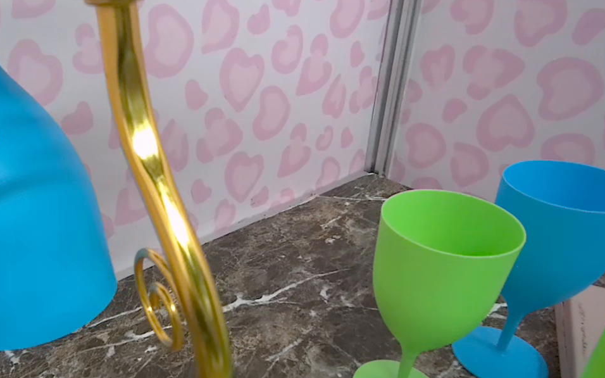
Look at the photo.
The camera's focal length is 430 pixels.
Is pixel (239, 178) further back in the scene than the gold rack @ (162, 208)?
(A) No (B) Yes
(B)
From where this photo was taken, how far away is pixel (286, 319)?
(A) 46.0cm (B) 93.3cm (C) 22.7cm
(A)
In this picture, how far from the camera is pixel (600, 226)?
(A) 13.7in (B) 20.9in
(A)
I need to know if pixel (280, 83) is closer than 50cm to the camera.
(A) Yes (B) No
(B)
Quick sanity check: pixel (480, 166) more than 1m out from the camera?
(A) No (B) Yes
(A)
